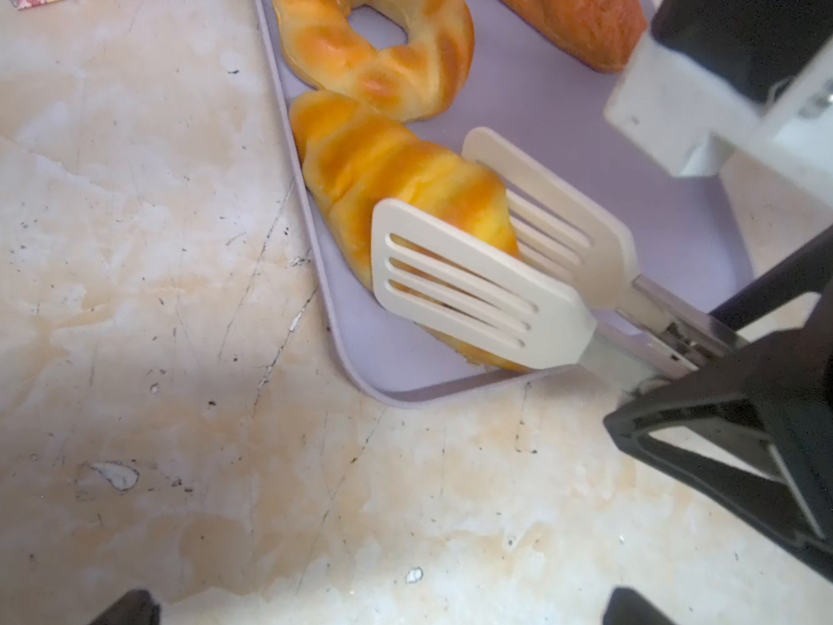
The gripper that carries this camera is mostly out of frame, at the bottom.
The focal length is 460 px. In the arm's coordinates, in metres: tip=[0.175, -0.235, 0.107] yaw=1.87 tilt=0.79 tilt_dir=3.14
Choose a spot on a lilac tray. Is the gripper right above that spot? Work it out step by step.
Lilac tray: pixel (535, 95)
Spot straight below the gripper: (305, 559)
Error right in the picture ≈ 0.128 m
Error up in the picture ≈ 0.237 m
Picture right, in the arm's axes = (cos(yaw), sin(yaw)) = (cos(1.87), sin(1.87)) = (-0.295, 0.956)
Picture up, in the arm's axes = (-sin(yaw), cos(yaw)) = (-0.956, -0.295)
Move = error right × picture right + error up × picture up = 0.128 × (-0.295, 0.956) + 0.237 × (-0.956, -0.295) = (-0.264, 0.052) m
Goal = tip + move = (0.175, -0.235) + (-0.264, 0.052) = (-0.089, -0.183) m
Length of the move = √((-0.264)² + 0.052²) = 0.269 m
Lined up (within 0.02 m)? 0.269 ≥ 0.02, so no
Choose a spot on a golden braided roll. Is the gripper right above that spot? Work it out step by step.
Golden braided roll: pixel (407, 80)
Spot straight below the gripper: (305, 559)
Error right in the picture ≈ 0.038 m
Error up in the picture ≈ 0.202 m
Picture right, in the arm's axes = (cos(yaw), sin(yaw)) = (cos(1.87), sin(1.87)) = (-0.295, 0.956)
Picture up, in the arm's axes = (-sin(yaw), cos(yaw)) = (-0.956, -0.295)
Move = error right × picture right + error up × picture up = 0.038 × (-0.295, 0.956) + 0.202 × (-0.956, -0.295) = (-0.204, -0.023) m
Goal = tip + move = (0.175, -0.235) + (-0.204, -0.023) = (-0.029, -0.258) m
Length of the move = √((-0.204)² + (-0.023)²) = 0.205 m
Lined up (within 0.02 m)? 0.205 ≥ 0.02, so no
